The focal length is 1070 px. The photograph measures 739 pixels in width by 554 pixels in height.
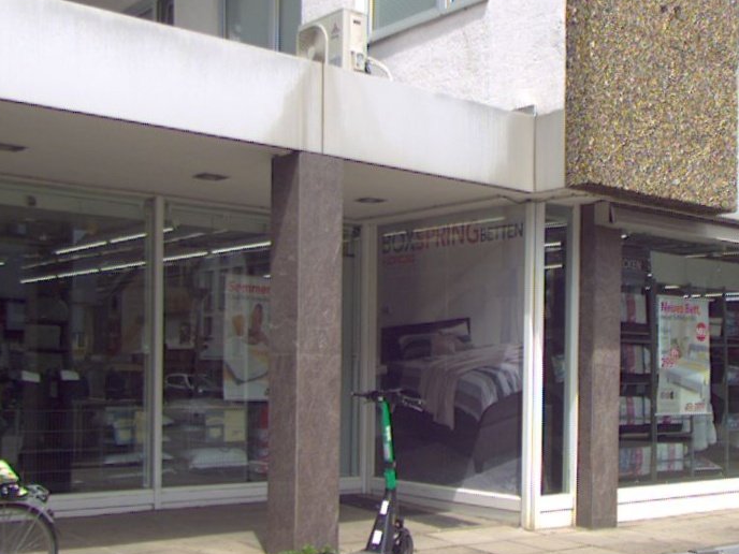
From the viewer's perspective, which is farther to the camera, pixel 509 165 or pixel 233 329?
pixel 233 329

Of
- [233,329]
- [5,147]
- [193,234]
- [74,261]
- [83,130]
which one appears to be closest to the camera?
[83,130]

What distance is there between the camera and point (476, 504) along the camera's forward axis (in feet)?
32.5

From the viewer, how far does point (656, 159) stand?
9316 mm

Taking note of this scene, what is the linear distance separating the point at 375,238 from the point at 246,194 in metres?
1.81

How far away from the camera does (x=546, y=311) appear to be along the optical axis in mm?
9455

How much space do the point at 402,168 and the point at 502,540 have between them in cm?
300

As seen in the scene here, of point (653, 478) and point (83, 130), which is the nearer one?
point (83, 130)

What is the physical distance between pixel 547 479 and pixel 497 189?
260 cm

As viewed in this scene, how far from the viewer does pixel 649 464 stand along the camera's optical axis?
11533mm

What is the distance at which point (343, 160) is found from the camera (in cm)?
796

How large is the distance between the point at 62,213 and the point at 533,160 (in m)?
4.53

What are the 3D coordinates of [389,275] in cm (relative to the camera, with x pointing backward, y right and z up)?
(-1120, 22, 0)

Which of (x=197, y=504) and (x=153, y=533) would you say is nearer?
(x=153, y=533)

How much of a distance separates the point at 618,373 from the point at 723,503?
2.48 metres

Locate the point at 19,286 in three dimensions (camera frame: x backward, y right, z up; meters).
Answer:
(-17.97, -5.78, -0.18)

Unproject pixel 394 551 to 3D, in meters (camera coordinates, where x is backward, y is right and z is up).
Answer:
(-7.24, 0.18, -1.83)

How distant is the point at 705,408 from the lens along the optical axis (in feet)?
36.2

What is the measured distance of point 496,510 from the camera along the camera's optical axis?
9.71 metres

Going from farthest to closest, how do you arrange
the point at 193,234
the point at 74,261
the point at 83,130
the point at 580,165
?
the point at 74,261
the point at 193,234
the point at 580,165
the point at 83,130

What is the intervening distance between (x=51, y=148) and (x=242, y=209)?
2700mm

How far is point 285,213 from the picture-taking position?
7.84 m

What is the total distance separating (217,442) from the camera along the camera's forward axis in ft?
34.5
